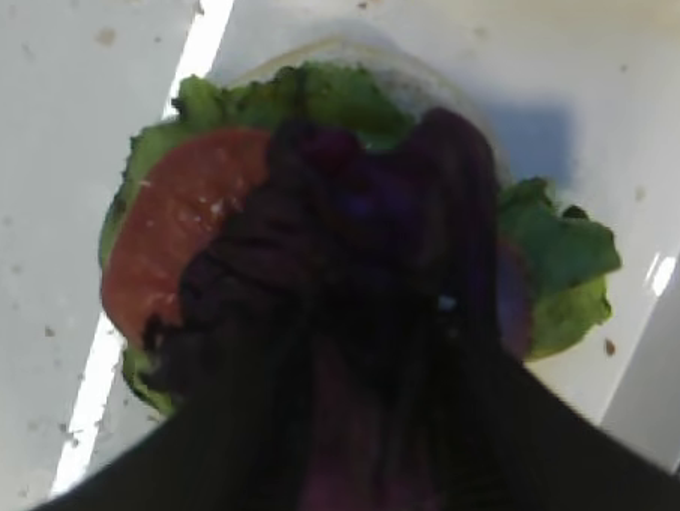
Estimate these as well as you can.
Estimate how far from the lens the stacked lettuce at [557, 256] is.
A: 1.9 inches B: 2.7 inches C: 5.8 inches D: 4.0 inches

C

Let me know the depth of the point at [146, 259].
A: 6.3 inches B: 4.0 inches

A

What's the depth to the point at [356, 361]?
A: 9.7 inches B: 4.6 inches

B

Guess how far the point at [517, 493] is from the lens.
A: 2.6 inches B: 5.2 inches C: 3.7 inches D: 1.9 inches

A

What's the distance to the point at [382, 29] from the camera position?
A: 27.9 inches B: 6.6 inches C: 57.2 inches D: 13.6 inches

B

